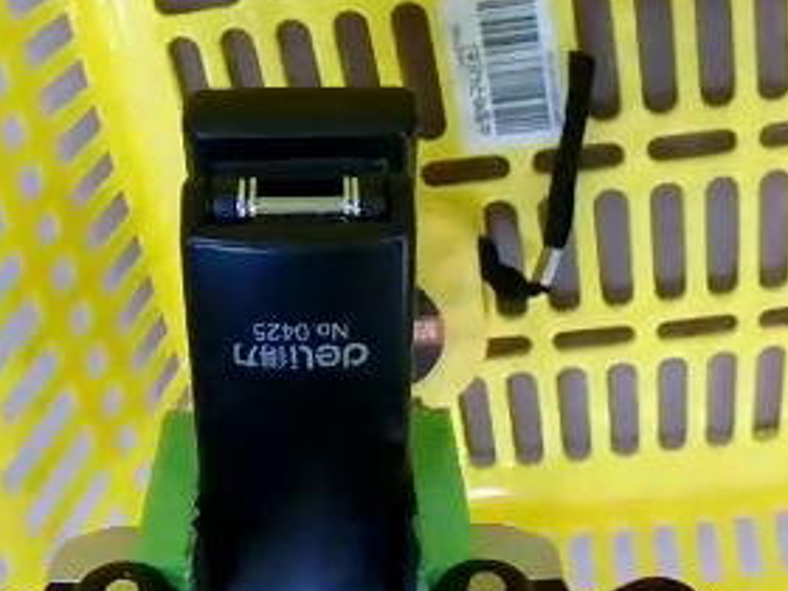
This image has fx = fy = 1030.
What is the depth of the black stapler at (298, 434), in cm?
12.3
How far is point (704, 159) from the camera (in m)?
0.242
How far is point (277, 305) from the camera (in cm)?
11.3
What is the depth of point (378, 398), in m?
0.117
